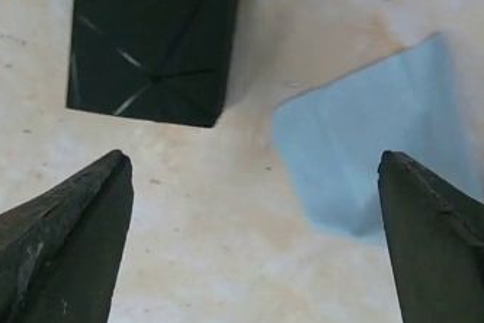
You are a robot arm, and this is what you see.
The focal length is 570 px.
What is the lateral distance, with direction, from the gripper tips to the pale blue soft cloth at (394, 105)?

5 cm to the right.

What advance is still needed to bring the fingertips level with the pale blue soft cloth at (394, 105)?

~6 cm.

